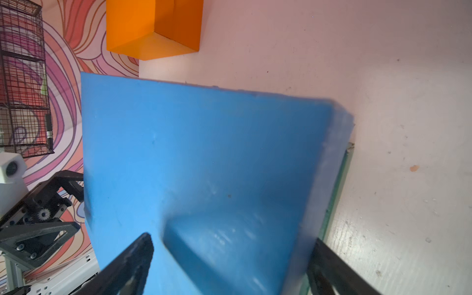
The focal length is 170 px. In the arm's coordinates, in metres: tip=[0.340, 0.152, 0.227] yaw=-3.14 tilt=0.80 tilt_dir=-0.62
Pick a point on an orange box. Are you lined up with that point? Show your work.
Orange box: at (153, 29)
Spot straight below the gripper: (230, 241)
Offset right in the image ≈ -0.282 m
Offset up in the image ≈ 0.266 m
Image right, in the arm's axes = (cos(yaw), sin(yaw)) = (cos(-3.14), sin(-3.14)) = (-1.000, -0.002)
Image up, in the arm's axes = (-sin(yaw), cos(yaw)) = (0.002, -1.000)
Move = offset right · image right + offset up · image up = -0.282 · (-1.000, -0.002) + 0.266 · (0.002, -1.000) = (0.283, -0.265) m
Target = tip + move = (0.340, 0.152) + (0.283, -0.265) = (0.623, -0.113) m
Length of the move = √(0.283² + (-0.265)²) = 0.388 m
Lined up (within 0.02 m)? 0.388 ≥ 0.02, so no
